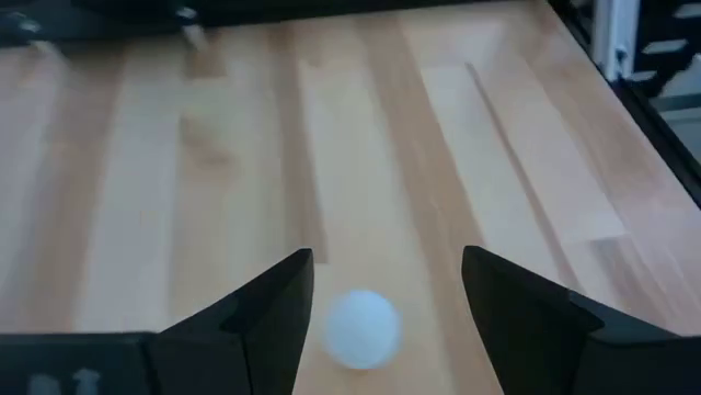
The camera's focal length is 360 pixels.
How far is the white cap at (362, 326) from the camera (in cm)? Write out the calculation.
Real size ≈ 2.6 cm
Endpoints: (362, 290), (362, 369)
Size in pixels = 369 − 290 = 79 px
Depth = focal length × real size / size in pixels = 360 × 2.6 / 79 = 11.8 cm
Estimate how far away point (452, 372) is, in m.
0.173
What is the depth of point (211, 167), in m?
0.231
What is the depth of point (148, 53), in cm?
28.4
